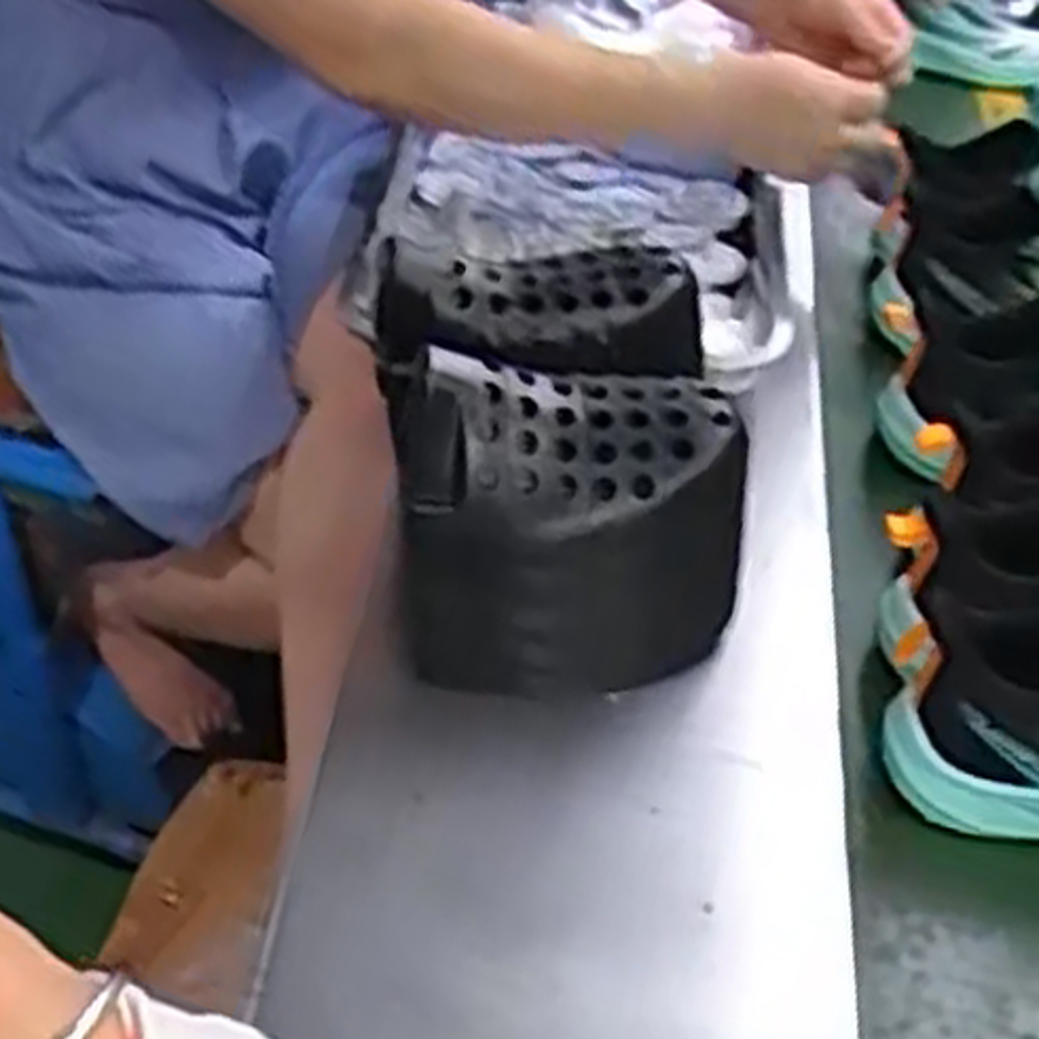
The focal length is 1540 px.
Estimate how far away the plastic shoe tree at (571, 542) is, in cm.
72.6
